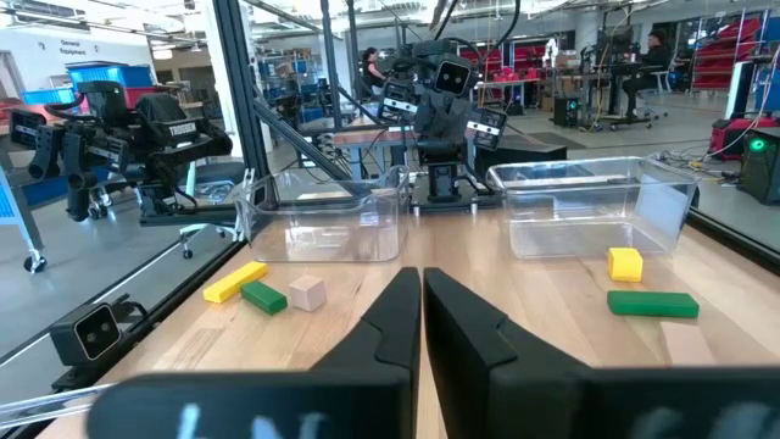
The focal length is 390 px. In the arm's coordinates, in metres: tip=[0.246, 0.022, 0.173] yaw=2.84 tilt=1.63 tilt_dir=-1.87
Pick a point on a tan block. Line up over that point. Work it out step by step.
Tan block: at (306, 290)
Where the gripper would land: below the picture
Error right in the picture ~ -0.120 m
Error up in the picture ~ 0.301 m
Picture right, in the arm's axes = (cos(yaw), sin(yaw)) = (cos(2.84), sin(2.84)) = (-0.955, 0.297)
Picture up, in the arm's axes = (-sin(yaw), cos(yaw)) = (-0.297, -0.955)
Move = error right * picture right + error up * picture up = -0.120 * (-0.955, 0.297) + 0.301 * (-0.297, -0.955) = (0.025, -0.323) m
New position = tip + move = (0.246, 0.022) + (0.025, -0.323) = (0.271, -0.301) m
Length of the move = sqrt(0.025**2 + (-0.323)**2) = 0.324 m
Lined up to begin with (within 0.02 m)? 0.324 >= 0.02, so no
